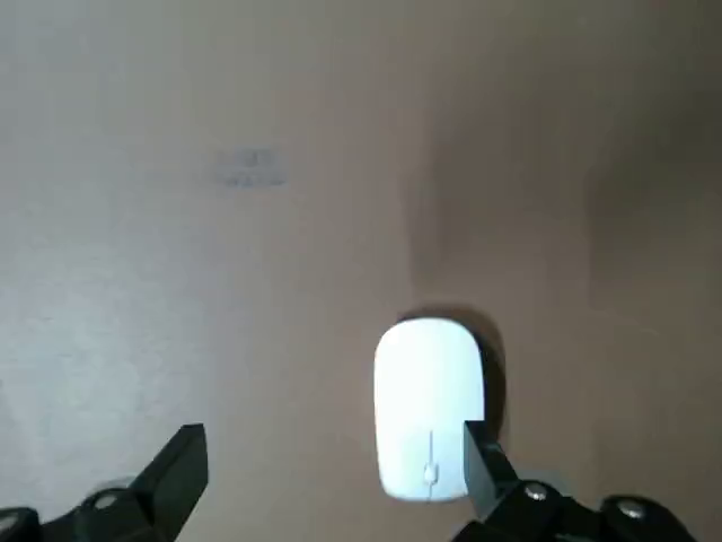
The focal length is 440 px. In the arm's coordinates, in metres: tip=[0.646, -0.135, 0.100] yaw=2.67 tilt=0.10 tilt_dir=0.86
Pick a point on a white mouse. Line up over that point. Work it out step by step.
White mouse: pixel (426, 366)
Where the gripper would land: (351, 333)
Gap right in the picture ≈ 0.042 m
Gap up in the picture ≈ -0.011 m
Picture right, in the arm's axes = (cos(yaw), sin(yaw)) = (cos(2.67), sin(2.67)) = (-0.891, 0.454)
Picture up, in the arm's axes = (-sin(yaw), cos(yaw)) = (-0.454, -0.891)
Move = gap right * picture right + gap up * picture up = 0.042 * (-0.891, 0.454) + (-0.011) * (-0.454, -0.891) = (-0.032, 0.029) m
New position = tip + move = (0.646, -0.135) + (-0.032, 0.029) = (0.614, -0.106) m
Distance to move = sqrt((-0.032)^2 + 0.029^2) = 0.043 m
Lined up already (within 0.02 m)? 0.043 >= 0.02, so no
